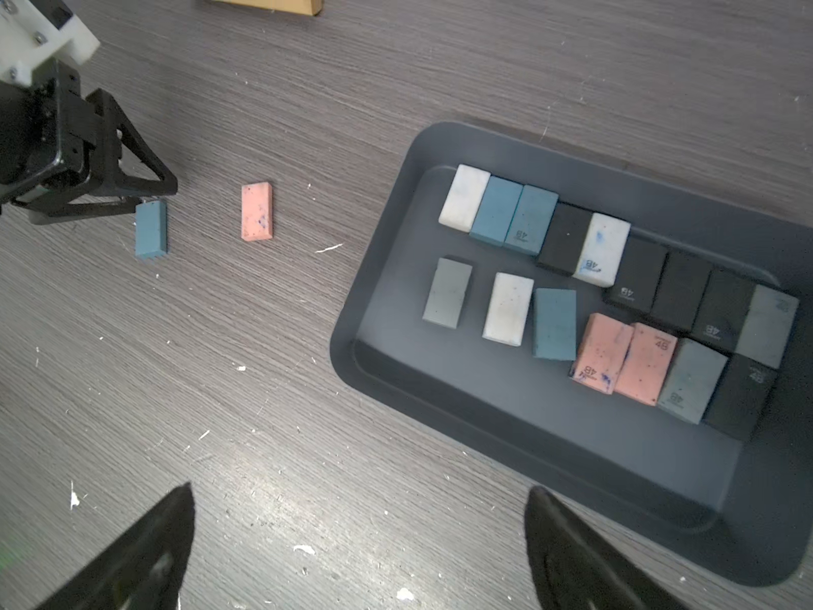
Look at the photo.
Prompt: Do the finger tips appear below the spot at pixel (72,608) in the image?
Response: no

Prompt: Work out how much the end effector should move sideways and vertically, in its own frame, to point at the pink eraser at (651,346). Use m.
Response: right by 0.18 and down by 0.03

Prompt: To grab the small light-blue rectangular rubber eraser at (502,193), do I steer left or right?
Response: right

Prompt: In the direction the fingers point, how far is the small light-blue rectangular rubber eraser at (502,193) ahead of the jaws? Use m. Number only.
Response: 0.19

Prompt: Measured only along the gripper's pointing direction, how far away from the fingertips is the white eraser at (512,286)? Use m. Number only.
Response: 0.16

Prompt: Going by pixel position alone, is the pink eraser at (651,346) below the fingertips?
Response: no

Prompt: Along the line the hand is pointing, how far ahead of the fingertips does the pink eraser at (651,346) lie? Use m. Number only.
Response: 0.12

